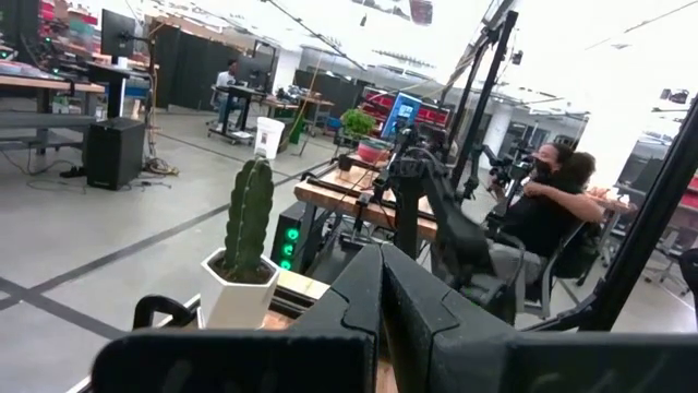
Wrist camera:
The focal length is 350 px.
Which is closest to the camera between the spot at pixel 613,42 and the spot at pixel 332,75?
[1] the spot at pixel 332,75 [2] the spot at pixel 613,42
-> 2
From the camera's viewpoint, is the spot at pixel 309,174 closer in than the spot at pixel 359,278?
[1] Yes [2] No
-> 2
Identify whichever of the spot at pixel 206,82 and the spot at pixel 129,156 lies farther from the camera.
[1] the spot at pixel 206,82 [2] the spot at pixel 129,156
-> 1
